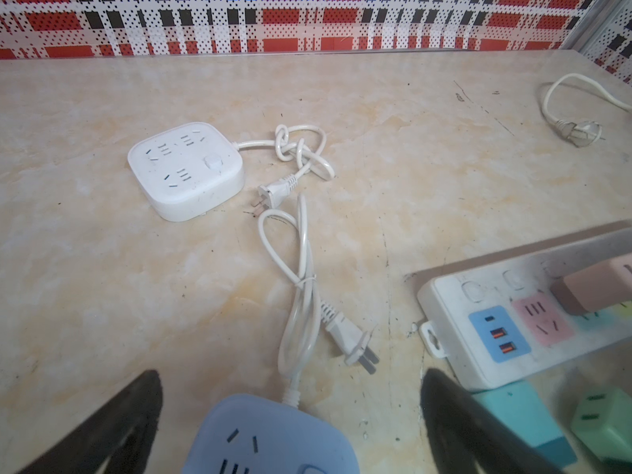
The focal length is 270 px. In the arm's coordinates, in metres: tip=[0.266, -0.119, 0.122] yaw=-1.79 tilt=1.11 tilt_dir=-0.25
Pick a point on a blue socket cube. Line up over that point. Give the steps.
Blue socket cube: pixel (275, 435)
Spot straight below the gripper: (279, 411)
Error right in the image ≈ -0.002 m
Error up in the image ≈ -0.012 m
Image right, in the arm's axes = (cos(yaw), sin(yaw)) = (cos(-1.79), sin(-1.79)) = (-0.217, -0.976)
Image up, in the arm's axes = (-sin(yaw), cos(yaw)) = (0.976, -0.217)
Move = error right * image right + error up * image up = -0.002 * (-0.217, -0.976) + (-0.012) * (0.976, -0.217) = (-0.011, 0.005) m
New position = tip + move = (0.266, -0.119) + (-0.011, 0.005) = (0.255, -0.114) m
Length of the move = sqrt((-0.011)^2 + 0.005^2) = 0.012 m
Lined up to begin with (within 0.02 m)? 0.012 < 0.02, so yes
